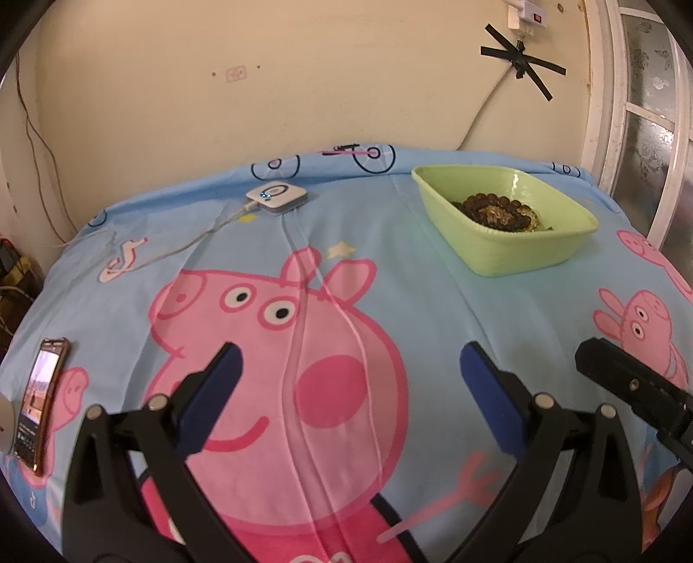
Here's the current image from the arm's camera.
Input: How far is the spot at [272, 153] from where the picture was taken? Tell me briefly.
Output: The distance from the camera to the spot at [272, 153] is 40.2 cm.
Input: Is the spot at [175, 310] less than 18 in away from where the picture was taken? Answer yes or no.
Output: Yes
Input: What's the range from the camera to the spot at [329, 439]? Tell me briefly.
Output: The estimated depth of the spot at [329, 439] from the camera is 12.1 cm.
